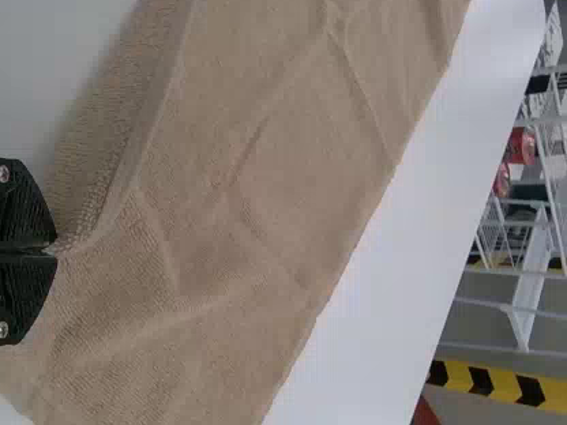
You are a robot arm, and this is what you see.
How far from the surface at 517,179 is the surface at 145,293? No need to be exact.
3213 millimetres.
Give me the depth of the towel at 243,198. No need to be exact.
379 millimetres.
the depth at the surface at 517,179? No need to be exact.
3190 millimetres.
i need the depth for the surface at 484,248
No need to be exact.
2170 millimetres.
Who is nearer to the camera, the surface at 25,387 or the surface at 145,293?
The surface at 25,387.
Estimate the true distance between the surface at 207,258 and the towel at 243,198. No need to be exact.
54 millimetres.
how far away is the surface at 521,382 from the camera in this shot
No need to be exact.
2191 millimetres.
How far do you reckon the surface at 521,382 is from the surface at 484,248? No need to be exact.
565 millimetres.
